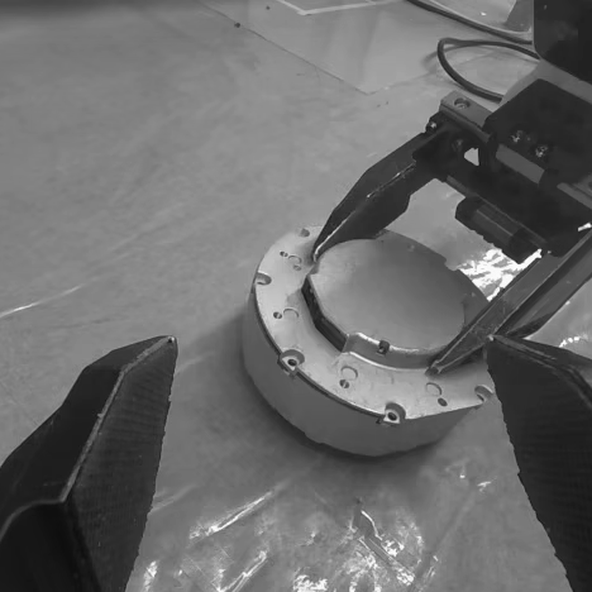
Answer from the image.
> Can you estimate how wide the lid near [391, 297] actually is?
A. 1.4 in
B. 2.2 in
B
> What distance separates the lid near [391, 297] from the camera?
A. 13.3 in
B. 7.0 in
B
